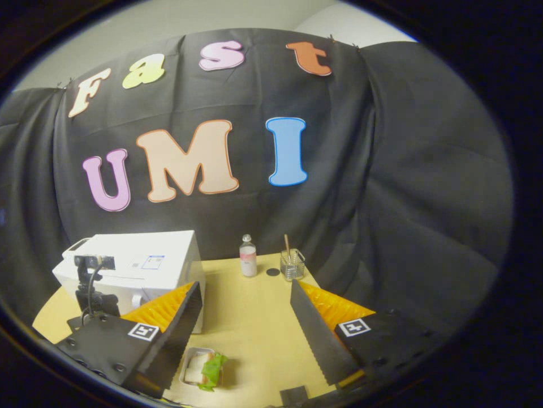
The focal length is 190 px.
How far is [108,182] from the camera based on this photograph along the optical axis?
51.9 centimetres

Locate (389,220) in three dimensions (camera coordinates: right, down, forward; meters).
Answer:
(0.529, 0.077, 0.666)

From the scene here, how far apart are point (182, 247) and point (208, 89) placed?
24.86 inches

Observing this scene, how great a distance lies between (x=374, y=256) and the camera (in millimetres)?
769

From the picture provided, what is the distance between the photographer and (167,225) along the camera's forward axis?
0.641 meters

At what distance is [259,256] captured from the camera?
30.53 inches

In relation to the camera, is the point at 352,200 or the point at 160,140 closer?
the point at 160,140

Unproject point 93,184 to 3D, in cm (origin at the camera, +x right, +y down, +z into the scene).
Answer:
(-77.4, -11.0, 49.6)

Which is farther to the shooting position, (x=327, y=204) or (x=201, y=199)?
(x=327, y=204)

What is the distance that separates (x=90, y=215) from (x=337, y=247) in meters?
1.263

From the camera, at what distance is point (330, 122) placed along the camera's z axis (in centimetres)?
66.6

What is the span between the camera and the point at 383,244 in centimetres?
70.0

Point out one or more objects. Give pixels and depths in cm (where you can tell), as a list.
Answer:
- stick (287, 243): 67.3 cm
- microwave oven (147, 266): 32.2 cm
- table (249, 317): 43.9 cm
- shallow white tray (186, 366)
- cable (90, 283)
- pink label (248, 258): 61.0 cm

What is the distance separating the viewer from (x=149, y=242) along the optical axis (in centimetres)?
43.4

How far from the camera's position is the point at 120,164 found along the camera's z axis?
1.686ft

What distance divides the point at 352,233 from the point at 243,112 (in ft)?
2.586

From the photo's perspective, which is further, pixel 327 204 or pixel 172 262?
pixel 327 204

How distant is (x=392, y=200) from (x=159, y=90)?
1.077 m
